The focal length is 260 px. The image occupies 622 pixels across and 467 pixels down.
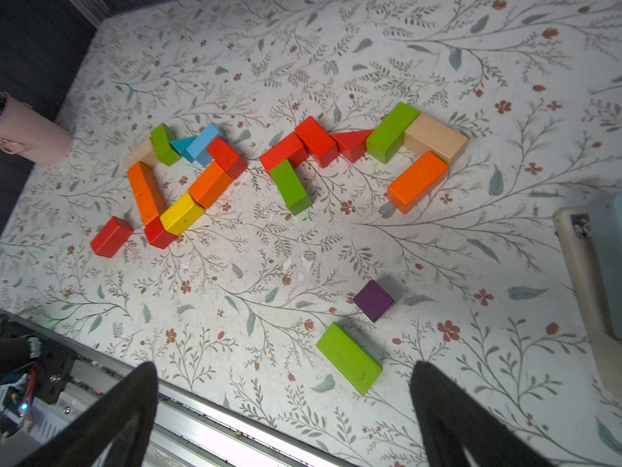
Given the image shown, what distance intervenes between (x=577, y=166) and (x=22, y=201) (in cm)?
94.3

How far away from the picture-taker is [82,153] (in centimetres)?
51.5

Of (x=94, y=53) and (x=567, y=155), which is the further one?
(x=94, y=53)

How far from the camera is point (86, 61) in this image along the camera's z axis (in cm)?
61.6

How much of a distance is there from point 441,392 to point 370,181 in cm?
27.7

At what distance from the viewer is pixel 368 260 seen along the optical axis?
0.31 m

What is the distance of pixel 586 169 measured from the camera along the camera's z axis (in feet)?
0.94

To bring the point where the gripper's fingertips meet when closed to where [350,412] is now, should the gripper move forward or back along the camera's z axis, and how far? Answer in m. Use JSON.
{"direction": "forward", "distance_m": 0.180}

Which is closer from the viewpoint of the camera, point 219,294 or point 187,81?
point 219,294

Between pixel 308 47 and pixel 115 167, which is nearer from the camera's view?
pixel 308 47

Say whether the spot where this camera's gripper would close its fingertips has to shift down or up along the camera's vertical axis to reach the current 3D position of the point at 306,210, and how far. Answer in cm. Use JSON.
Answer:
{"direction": "up", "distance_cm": 7.8}

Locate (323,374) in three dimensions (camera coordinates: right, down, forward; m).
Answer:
(0.012, 0.144, 0.292)

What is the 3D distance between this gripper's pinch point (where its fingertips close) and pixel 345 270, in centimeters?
22.6

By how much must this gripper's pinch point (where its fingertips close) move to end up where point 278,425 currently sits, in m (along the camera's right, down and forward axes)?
(-0.029, 0.147, 0.192)

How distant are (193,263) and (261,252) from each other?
0.11 m

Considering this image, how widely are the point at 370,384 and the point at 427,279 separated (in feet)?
0.39

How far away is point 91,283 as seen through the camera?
0.41 meters

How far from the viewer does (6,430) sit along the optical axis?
371 millimetres

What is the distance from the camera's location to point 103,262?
1.363ft

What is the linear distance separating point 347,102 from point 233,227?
235 millimetres

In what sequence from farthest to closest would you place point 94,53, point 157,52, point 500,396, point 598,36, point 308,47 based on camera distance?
point 94,53
point 157,52
point 308,47
point 598,36
point 500,396

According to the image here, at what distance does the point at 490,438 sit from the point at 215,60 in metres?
0.59

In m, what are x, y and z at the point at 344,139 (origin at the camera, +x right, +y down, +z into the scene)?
(0.041, -0.112, 0.334)

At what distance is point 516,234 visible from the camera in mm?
286

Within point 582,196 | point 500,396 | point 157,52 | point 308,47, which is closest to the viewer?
point 500,396

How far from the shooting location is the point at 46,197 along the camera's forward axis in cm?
50.6

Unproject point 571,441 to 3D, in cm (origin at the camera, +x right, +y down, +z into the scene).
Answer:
(21.0, 15.8, 23.5)
